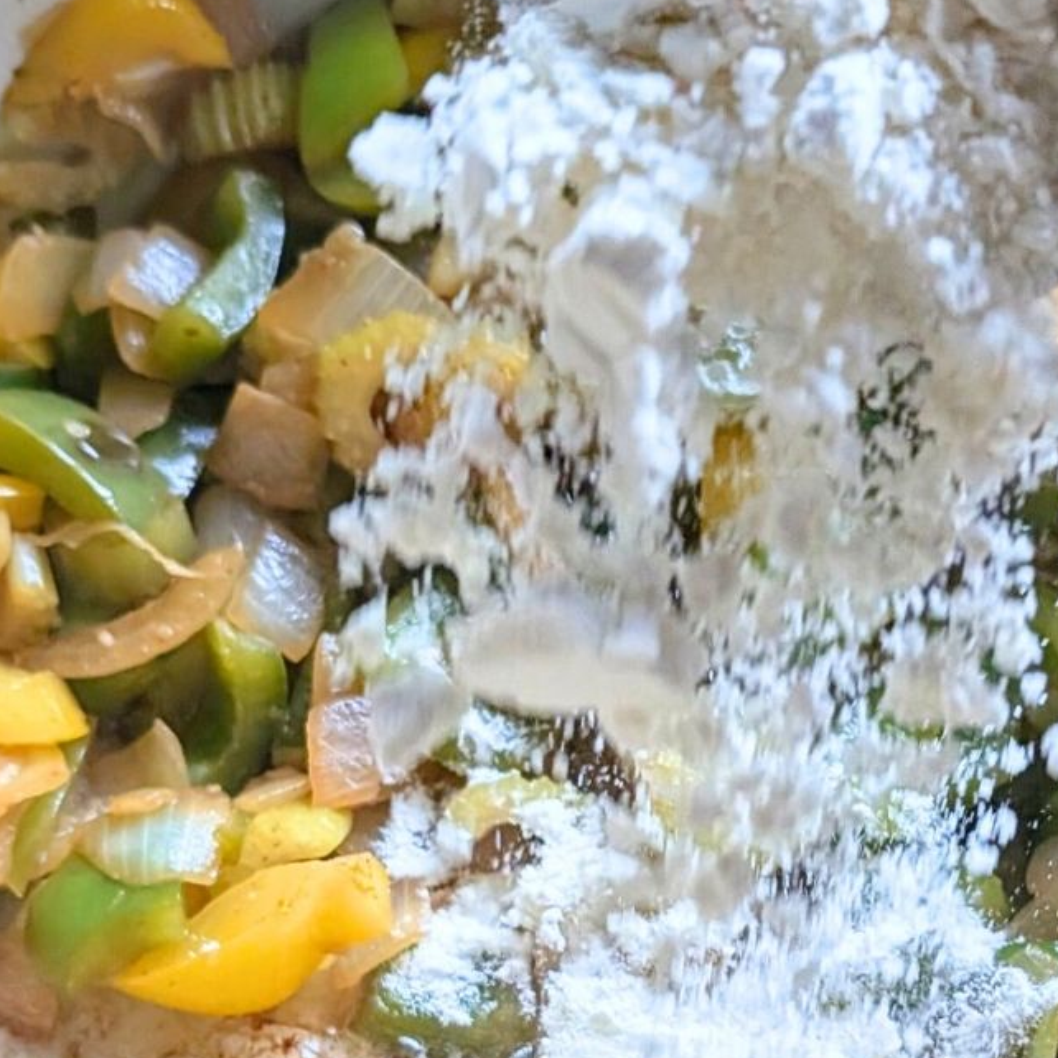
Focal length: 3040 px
| relative depth the spot at 78,956 wrt the spot at 902,196 | 6cm |
| relative depth the spot at 229,180 wrt the spot at 716,241 | 8cm |
| the yellow bell pepper piece at pixel 266,936 z-depth | 28cm |
| distance the spot at 716,241 to the yellow bell pepper piece at pixel 266,936 | 9cm |
| distance the spot at 229,180 to the spot at 78,956 | 8cm |
